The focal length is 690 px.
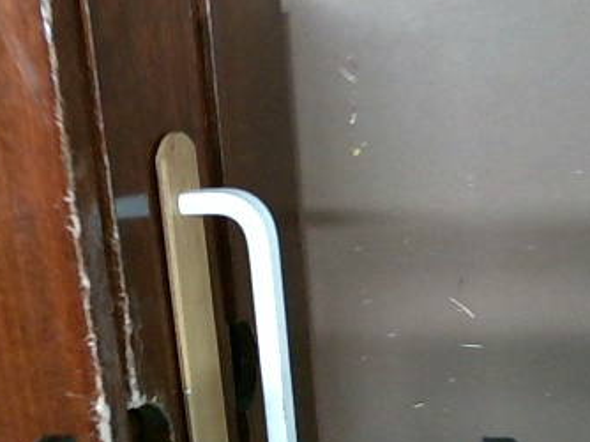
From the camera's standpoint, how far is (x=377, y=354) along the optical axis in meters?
0.396

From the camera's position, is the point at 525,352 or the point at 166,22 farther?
the point at 525,352

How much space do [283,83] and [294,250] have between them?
0.299 feet

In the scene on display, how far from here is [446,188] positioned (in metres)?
0.366

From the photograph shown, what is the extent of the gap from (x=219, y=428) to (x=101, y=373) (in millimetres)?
71

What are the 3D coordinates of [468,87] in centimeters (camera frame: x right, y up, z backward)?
(9.1, 7.0, -35.2)

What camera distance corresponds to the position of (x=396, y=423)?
1.319 feet

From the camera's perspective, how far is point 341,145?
377mm

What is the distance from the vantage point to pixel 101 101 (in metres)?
0.193

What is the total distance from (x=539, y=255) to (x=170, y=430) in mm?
221

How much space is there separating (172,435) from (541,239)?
222 millimetres

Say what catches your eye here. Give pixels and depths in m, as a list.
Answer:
- handle (272, 359): 0.235 m

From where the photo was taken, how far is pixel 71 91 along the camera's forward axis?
18.4 centimetres

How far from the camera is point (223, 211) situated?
22.8 cm

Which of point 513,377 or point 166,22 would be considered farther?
point 513,377

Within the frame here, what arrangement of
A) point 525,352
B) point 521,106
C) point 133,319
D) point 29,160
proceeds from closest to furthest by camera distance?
point 29,160
point 133,319
point 521,106
point 525,352

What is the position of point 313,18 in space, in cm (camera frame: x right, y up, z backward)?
(1.0, 10.9, -36.6)

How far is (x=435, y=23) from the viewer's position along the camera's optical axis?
13.78 inches
